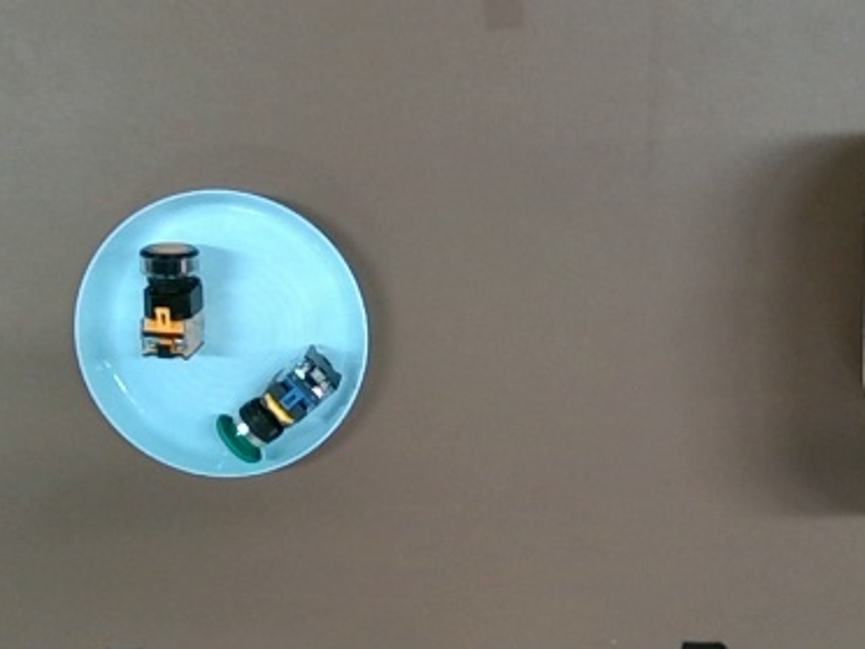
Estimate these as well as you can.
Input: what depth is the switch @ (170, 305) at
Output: Maybe 55.1 cm.
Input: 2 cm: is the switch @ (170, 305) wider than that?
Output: Yes
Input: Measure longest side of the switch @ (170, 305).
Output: It's about 6.9 cm long.
